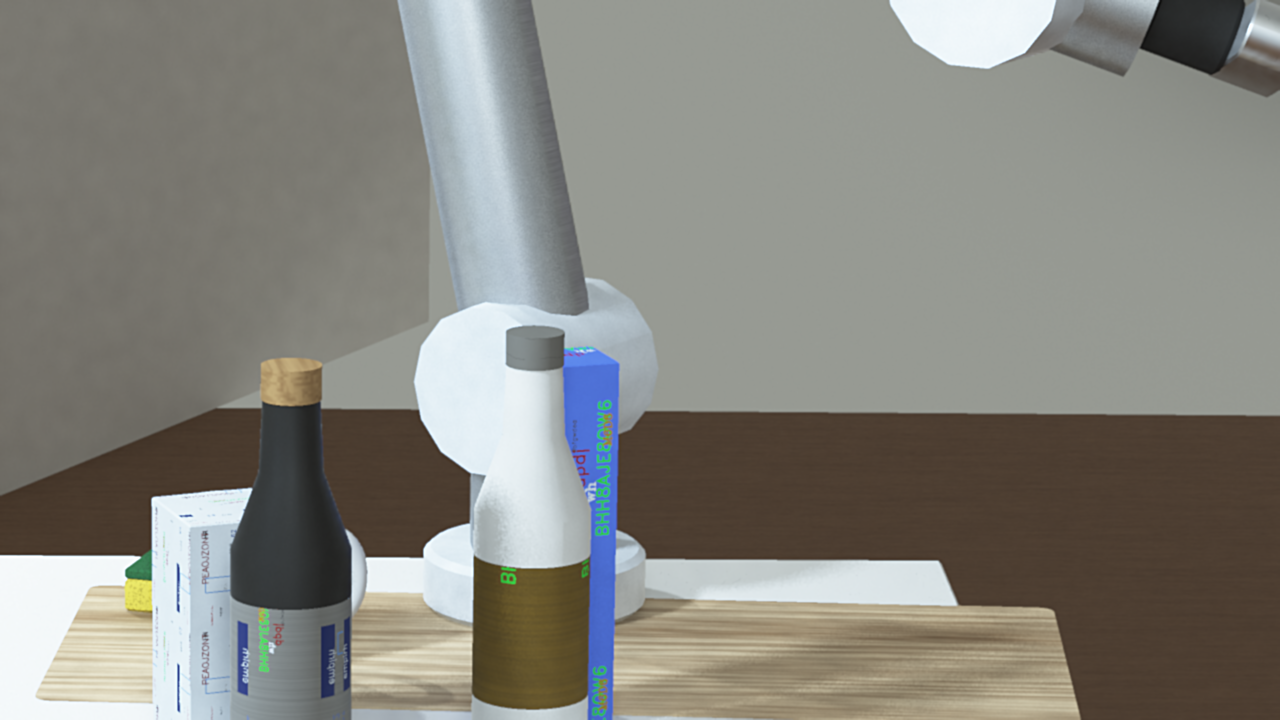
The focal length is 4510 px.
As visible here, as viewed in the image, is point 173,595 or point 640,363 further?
point 640,363

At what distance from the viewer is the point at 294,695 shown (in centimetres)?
221.1

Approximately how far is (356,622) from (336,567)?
379mm

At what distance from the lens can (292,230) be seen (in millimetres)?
7214

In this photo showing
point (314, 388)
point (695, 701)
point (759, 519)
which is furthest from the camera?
point (759, 519)

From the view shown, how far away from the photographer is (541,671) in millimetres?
2295

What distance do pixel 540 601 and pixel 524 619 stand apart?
0.041ft

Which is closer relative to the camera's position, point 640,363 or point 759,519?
point 640,363

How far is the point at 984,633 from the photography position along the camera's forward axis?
2.586 metres

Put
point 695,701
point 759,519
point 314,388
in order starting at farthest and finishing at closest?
point 759,519, point 695,701, point 314,388

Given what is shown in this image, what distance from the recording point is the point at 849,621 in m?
2.604

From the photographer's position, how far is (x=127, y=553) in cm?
622.3

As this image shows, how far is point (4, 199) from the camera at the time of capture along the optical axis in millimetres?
6432

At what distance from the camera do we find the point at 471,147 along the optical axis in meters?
2.549

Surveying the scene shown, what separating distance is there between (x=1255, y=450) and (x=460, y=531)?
14.432ft

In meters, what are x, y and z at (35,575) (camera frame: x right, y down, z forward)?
(-0.358, 0.128, 2.670)

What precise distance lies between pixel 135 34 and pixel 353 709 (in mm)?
4374

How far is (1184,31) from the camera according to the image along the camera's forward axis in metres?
2.256

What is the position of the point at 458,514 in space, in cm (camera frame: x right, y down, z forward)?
(-26.0, 22.1, 645.9)

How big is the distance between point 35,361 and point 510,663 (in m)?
4.341

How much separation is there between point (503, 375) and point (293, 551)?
0.370 meters

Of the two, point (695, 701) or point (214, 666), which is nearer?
point (214, 666)

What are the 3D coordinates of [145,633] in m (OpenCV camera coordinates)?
(-0.280, 0.155, 2.553)
